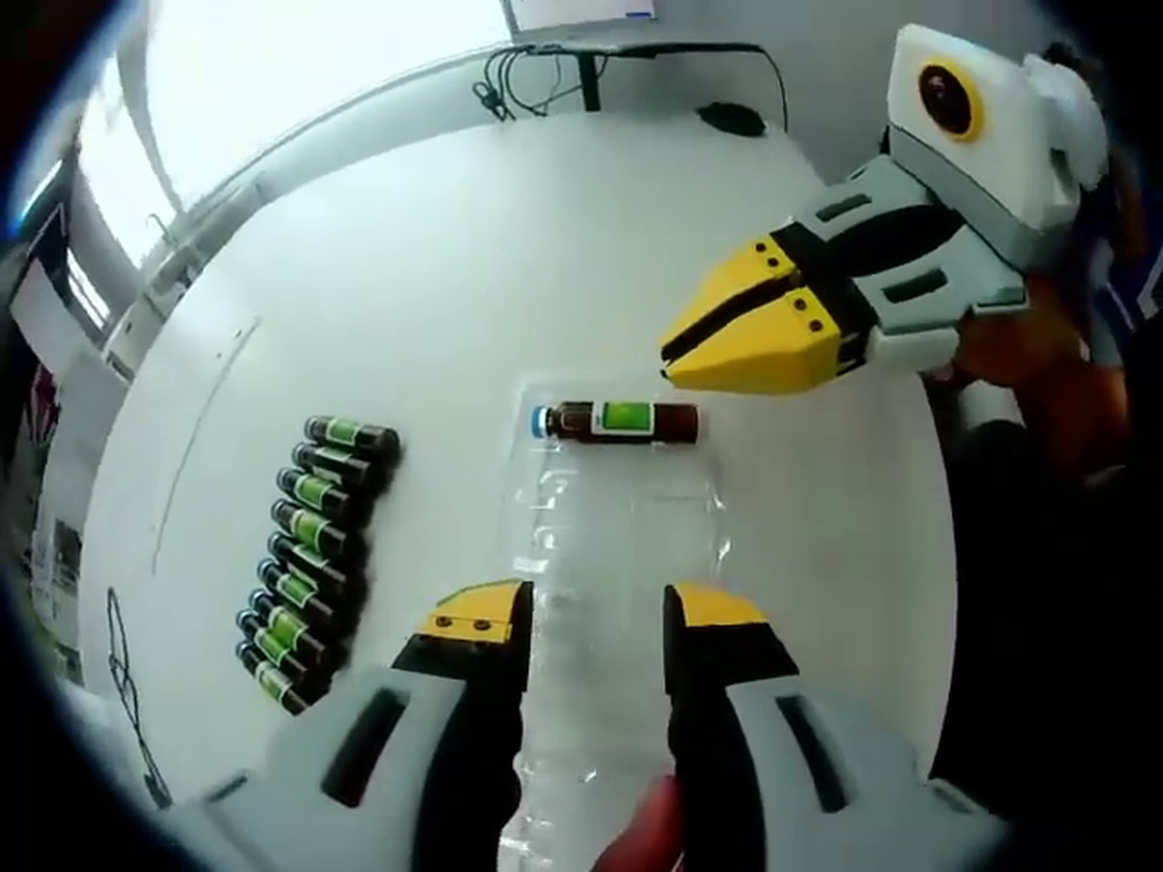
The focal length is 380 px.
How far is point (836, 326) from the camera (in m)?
0.096
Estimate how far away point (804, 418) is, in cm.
16.7
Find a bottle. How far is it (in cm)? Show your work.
Location: (584, 422)
Opposite edges: (531, 423), (698, 423)
Size in the image = 698 - 531 = 167 px
Actual size ~ 7.6 cm
Distance from the camera = focal length * actual size / size in the image = 380 * 7.6 / 167 = 17.3 cm
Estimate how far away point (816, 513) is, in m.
0.143
